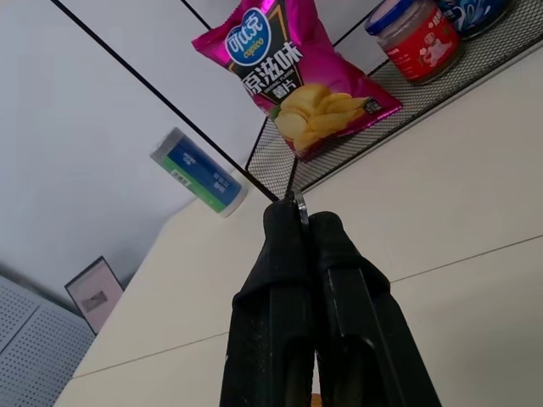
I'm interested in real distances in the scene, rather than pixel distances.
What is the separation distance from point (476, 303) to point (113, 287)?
3.314 feet

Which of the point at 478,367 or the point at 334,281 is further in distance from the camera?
the point at 478,367

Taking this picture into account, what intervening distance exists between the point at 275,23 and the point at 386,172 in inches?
6.88

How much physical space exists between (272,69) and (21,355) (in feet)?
4.916

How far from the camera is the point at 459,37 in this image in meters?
0.316

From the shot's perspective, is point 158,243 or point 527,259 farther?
point 158,243

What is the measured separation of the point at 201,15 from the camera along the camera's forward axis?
51.8 cm

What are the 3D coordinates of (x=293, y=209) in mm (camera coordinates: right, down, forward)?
(7, 2, 93)

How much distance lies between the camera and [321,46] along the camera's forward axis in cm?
31.9

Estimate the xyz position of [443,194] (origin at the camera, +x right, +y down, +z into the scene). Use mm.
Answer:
(118, -6, 223)

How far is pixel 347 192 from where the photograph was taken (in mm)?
316

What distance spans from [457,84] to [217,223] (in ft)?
1.266

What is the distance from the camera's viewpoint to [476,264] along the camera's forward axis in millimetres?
173

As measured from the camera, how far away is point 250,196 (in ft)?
1.697

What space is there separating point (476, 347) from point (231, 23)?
346mm

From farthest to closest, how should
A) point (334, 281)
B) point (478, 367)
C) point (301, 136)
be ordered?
point (301, 136)
point (478, 367)
point (334, 281)

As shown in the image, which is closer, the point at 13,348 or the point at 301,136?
the point at 301,136

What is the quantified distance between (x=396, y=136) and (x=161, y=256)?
52.4cm

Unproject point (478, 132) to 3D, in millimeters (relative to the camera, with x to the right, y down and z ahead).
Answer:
(151, -51, 237)

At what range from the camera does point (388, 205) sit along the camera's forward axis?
0.259 meters

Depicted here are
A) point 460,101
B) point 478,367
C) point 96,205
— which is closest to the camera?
point 478,367

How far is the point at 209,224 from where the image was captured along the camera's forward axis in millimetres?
579

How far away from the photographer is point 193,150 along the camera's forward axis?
504 mm
